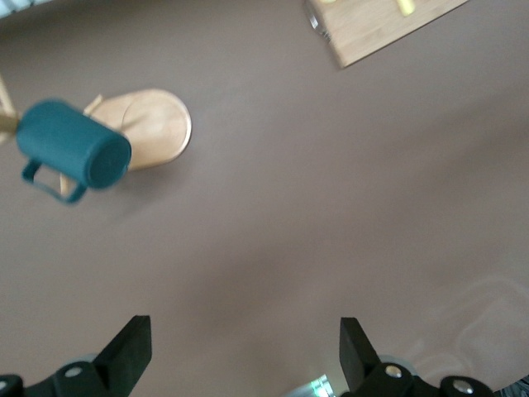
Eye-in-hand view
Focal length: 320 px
Question: How far forward of the tool tip is the cup located at (x=74, y=152), along the tool axis? Answer in a sentence.
Answer: The approach depth from the fingertips to the cup located at (x=74, y=152) is about 21.2 cm.

Question: Which side would I find the cup located at (x=74, y=152) on relative to my fingers, left or right? Answer in a sentence.
Answer: To line up with the cup located at (x=74, y=152), the gripper must shift left.

Question: how about the cup located at (x=74, y=152), up or down from the tool axis in the gripper cam? Answer in a sentence.
Answer: To point straight at the cup located at (x=74, y=152), the robot's hand shifts in its camera picture up.

